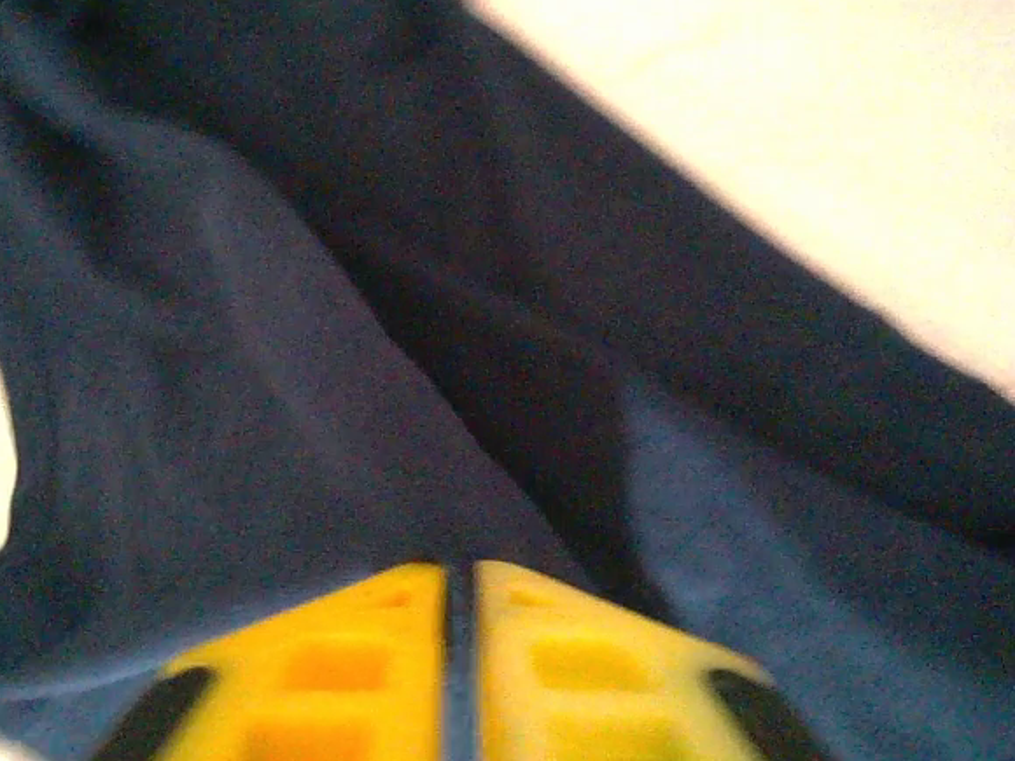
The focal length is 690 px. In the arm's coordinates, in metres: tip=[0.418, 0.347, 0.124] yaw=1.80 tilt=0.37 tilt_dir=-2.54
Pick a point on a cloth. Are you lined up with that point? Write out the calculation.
Cloth: at (343, 303)
Spot straight below the gripper: (508, 433)
Offset right in the picture ≈ -0.042 m
Offset up in the picture ≈ 0.035 m
Picture right, in the arm's axes = (cos(yaw), sin(yaw)) = (cos(1.80), sin(1.80)) = (-0.227, 0.974)
Picture up, in the arm's axes = (-sin(yaw), cos(yaw)) = (-0.974, -0.227)
Move = offset right × picture right + offset up × picture up = -0.042 × (-0.227, 0.974) + 0.035 × (-0.974, -0.227) = (-0.025, -0.049) m
Target = tip + move = (0.418, 0.347) + (-0.025, -0.049) = (0.393, 0.298) m
Distance to move = √((-0.025)² + (-0.049)²) = 0.055 m
Lined up (within 0.02 m)? 0.055 ≥ 0.02, so no
